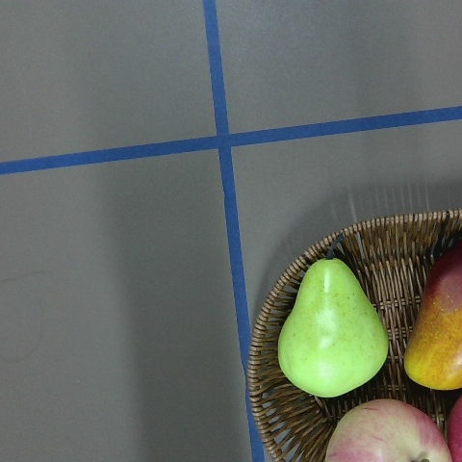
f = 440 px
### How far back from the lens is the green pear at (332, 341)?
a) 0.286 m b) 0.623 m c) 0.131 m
a

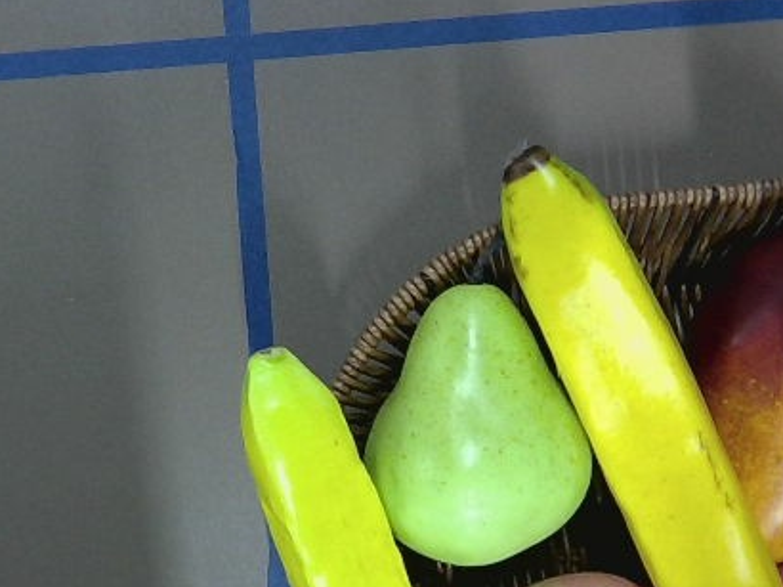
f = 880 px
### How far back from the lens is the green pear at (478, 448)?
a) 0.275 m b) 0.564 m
a

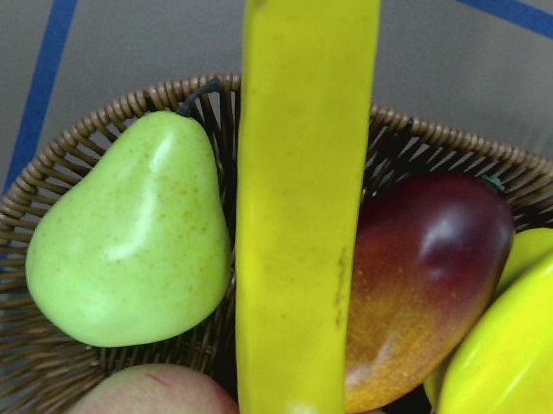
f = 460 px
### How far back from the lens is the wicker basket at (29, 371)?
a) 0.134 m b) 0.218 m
b

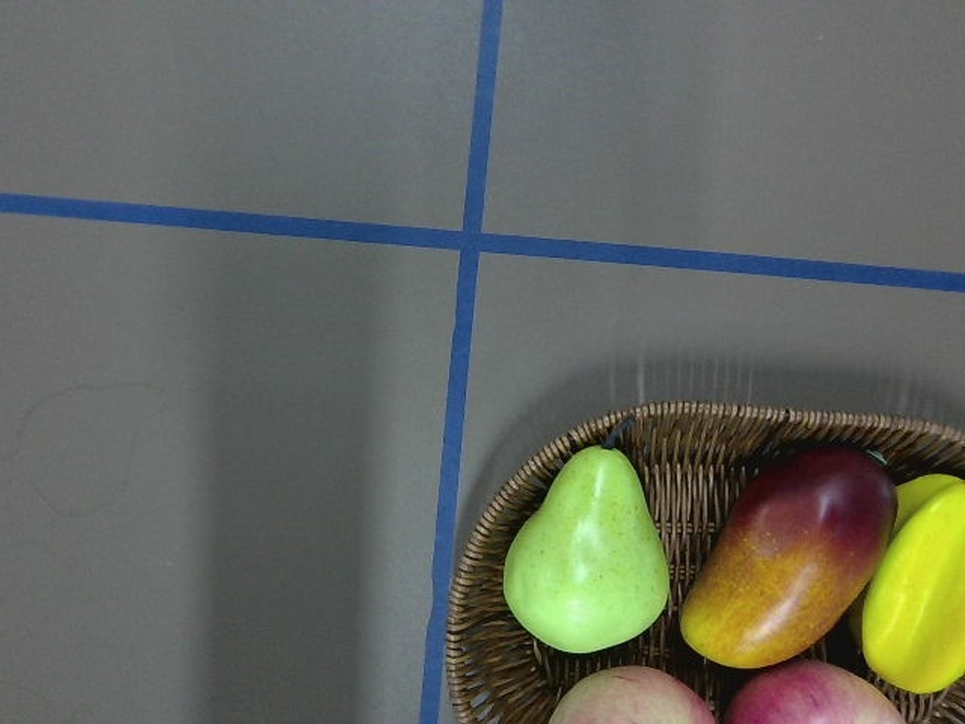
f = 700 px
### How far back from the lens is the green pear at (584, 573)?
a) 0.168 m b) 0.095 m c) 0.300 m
c

